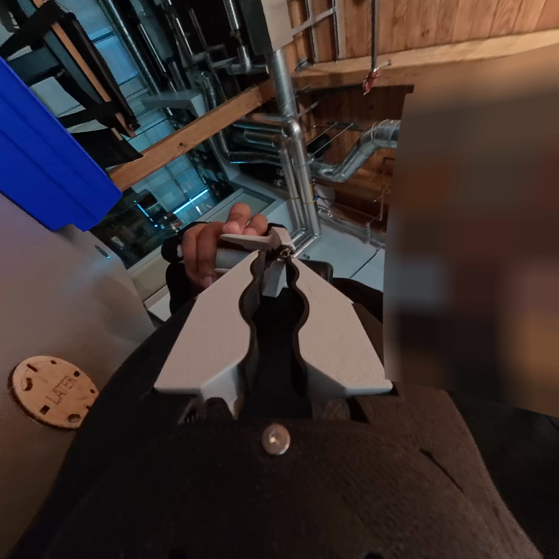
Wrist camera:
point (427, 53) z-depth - 1.86 m
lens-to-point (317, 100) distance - 2.90 m
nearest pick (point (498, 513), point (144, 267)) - Point (498, 513)
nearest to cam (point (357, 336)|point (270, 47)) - Point (357, 336)
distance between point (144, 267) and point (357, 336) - 4.14 m
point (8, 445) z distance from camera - 0.10 m
